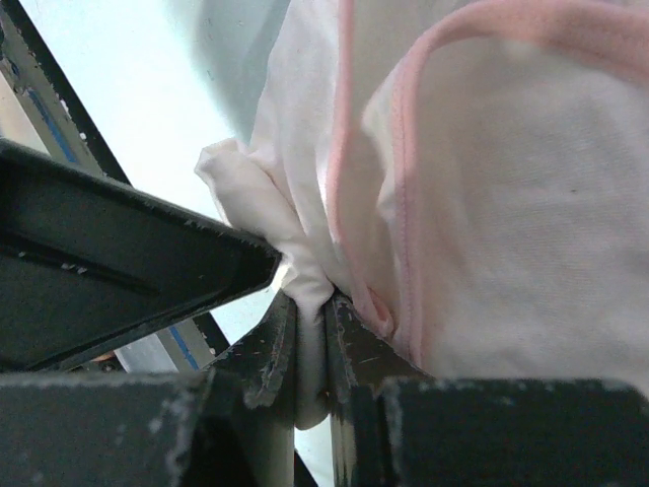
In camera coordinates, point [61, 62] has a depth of 27.6 centimetres.
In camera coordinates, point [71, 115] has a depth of 31.0 centimetres.
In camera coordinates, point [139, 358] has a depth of 53.3 centimetres.
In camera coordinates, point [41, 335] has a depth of 11.2 centimetres.
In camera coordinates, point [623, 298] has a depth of 8.0 centimetres.
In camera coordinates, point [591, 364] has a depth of 8.7 centimetres.
